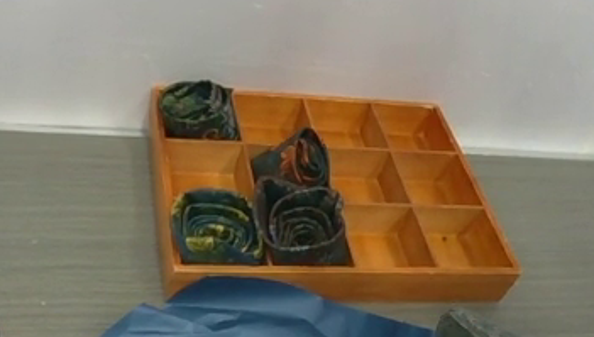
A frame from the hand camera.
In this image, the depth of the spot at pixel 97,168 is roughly 75.4 cm.
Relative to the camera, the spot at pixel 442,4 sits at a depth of 80.9 cm.
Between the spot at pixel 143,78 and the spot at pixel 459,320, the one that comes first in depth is the spot at pixel 459,320.
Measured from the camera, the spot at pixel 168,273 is 64.5 cm away.
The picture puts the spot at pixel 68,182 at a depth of 73.0 cm.
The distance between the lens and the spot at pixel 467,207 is 78.6 cm.
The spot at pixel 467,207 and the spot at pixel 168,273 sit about 32.9 cm from each other.
